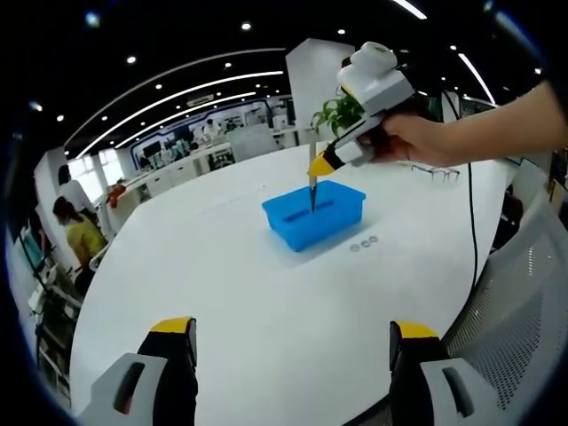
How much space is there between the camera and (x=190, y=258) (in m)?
0.336

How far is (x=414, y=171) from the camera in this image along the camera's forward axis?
1.801ft

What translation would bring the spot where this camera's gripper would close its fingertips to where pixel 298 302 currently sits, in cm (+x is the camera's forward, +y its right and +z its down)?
(11.3, 0.1, 3.4)

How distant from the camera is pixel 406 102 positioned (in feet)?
0.456

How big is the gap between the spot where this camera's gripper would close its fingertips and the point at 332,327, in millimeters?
99

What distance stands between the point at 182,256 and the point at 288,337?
0.946 ft

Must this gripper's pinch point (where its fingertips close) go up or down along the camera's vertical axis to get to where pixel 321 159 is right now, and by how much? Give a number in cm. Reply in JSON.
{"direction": "up", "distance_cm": 14.8}

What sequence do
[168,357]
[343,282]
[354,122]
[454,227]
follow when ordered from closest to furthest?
[168,357] → [343,282] → [454,227] → [354,122]

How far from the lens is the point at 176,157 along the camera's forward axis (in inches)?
159.09

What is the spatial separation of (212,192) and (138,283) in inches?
17.82

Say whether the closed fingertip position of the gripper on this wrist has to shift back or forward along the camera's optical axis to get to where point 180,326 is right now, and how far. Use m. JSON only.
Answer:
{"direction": "back", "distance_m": 0.038}

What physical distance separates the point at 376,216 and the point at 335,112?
541mm

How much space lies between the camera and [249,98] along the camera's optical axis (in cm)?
418.4

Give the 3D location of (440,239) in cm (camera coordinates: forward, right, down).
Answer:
(26.7, 26.6, 1.6)

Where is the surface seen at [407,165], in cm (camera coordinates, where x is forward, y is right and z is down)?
(61.1, 44.5, -25.6)

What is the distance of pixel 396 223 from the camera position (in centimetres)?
32.8

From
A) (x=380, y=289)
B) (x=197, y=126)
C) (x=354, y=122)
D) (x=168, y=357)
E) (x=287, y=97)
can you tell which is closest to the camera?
(x=168, y=357)

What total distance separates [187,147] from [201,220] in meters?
5.004

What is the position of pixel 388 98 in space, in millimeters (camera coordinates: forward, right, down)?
(134, 93, -131)

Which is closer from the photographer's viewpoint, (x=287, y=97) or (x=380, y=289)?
(x=380, y=289)

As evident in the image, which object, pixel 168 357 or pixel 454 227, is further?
pixel 454 227

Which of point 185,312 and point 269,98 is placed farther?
point 269,98

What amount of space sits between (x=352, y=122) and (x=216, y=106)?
5.084 metres

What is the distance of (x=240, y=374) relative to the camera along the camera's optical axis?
0.153 m

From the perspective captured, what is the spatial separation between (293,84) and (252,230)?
373.0 cm

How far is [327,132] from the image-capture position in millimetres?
2669

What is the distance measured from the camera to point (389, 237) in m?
0.300
